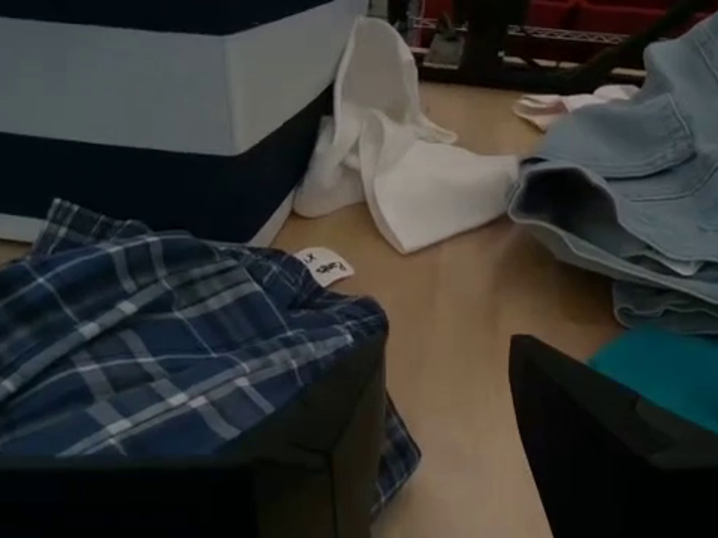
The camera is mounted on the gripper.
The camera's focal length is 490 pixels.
Input: Is pixel <69, 241> nearer to the camera than pixel <210, 310>, or the other way round?
Output: Pixel <210, 310>
Input: Give me the range from the camera to pixel <29, 452>. No need to be exact.
Output: Approximately 13 cm
Input: which one closer to camera, pixel <440, 187> or pixel <136, 29>?
Output: Pixel <136, 29>
Input: Which of pixel <141, 180> or pixel <18, 301> is the shorter distance from the camera?
Output: Pixel <18, 301>
